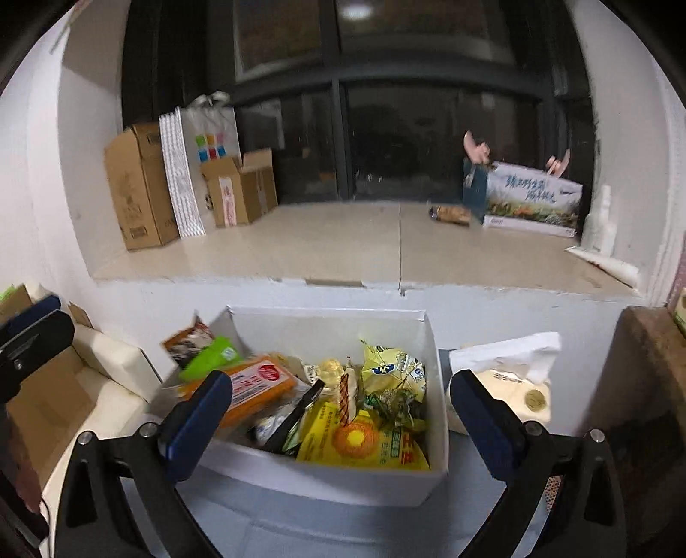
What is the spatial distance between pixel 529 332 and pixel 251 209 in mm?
756

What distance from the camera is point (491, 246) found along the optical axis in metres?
0.459

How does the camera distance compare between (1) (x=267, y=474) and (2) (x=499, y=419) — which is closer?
(2) (x=499, y=419)

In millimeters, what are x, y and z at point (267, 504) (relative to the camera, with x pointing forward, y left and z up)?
(223, 80, -235)

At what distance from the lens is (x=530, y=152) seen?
61.1 cm

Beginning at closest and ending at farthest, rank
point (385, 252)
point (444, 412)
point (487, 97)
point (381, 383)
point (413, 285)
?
1. point (444, 412)
2. point (381, 383)
3. point (413, 285)
4. point (385, 252)
5. point (487, 97)

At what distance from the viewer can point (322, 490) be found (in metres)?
0.201

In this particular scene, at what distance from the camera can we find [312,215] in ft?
2.393

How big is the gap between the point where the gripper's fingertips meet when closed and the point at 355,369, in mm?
159

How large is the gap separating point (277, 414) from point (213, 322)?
0.171 meters

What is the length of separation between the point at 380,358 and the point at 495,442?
22.5 centimetres

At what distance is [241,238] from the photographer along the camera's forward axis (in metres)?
0.614

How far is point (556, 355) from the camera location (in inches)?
8.16

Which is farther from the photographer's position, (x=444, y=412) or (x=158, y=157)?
(x=158, y=157)

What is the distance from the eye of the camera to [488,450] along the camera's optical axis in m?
0.071

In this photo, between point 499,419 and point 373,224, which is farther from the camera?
point 373,224

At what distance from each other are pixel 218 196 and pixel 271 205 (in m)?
0.203

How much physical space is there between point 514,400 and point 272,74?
1.047 metres

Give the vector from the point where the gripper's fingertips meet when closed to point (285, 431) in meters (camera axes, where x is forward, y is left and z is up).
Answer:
(0.086, 0.049, -0.085)

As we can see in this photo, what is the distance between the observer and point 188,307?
19.29 inches

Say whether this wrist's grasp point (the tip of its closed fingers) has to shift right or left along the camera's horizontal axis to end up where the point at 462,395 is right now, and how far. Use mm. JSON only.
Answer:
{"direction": "right", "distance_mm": 52}

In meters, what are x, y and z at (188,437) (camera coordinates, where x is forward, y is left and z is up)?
(0.070, 0.051, -0.048)

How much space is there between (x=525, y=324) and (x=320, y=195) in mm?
761

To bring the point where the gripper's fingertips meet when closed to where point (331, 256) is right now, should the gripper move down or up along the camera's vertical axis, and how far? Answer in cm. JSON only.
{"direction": "up", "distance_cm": 11.0}

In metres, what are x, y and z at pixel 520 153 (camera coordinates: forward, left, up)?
(0.625, -0.609, 0.478)

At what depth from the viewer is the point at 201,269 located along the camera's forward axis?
0.479 metres

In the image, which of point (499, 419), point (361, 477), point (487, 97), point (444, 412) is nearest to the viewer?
point (499, 419)
